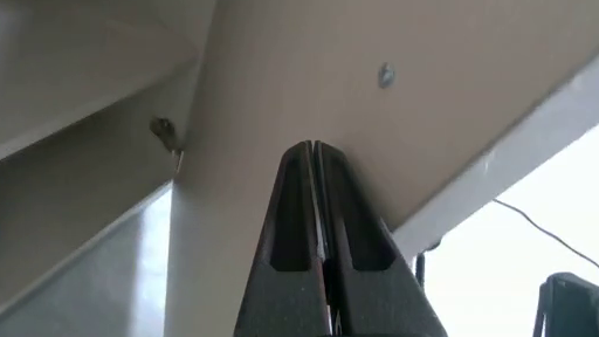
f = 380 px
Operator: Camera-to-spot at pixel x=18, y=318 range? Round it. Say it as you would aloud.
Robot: Fifty-seven centimetres
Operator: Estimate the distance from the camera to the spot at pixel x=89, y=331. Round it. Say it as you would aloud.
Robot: Sixty centimetres
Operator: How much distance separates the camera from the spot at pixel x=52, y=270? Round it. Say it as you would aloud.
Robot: Fifty-one centimetres
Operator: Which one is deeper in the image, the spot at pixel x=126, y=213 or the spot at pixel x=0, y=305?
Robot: The spot at pixel x=126, y=213
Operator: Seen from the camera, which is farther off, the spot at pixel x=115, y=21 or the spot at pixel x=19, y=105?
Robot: The spot at pixel x=115, y=21
